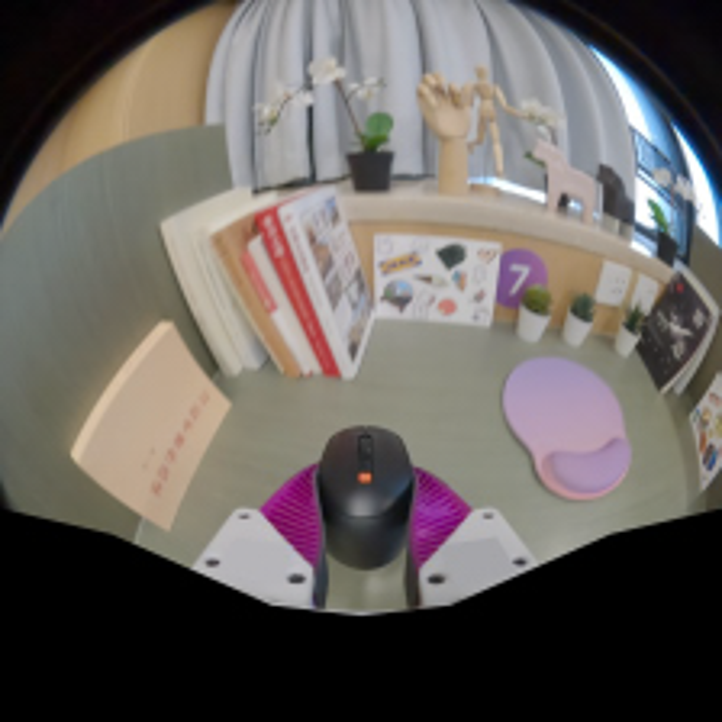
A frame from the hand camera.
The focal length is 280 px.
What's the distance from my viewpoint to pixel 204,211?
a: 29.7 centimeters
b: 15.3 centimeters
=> a: 29.7 centimeters
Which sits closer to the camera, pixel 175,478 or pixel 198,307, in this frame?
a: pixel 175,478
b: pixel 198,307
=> a: pixel 175,478
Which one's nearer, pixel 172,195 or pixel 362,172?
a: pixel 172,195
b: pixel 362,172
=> a: pixel 172,195
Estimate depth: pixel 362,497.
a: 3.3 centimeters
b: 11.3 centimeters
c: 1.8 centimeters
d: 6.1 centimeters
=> b: 11.3 centimeters
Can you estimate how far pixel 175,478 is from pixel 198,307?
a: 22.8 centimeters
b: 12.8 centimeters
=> a: 22.8 centimeters
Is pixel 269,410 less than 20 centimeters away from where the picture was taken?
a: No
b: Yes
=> a: No
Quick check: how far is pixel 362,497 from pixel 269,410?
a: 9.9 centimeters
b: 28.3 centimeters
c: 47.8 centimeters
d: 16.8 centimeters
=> b: 28.3 centimeters
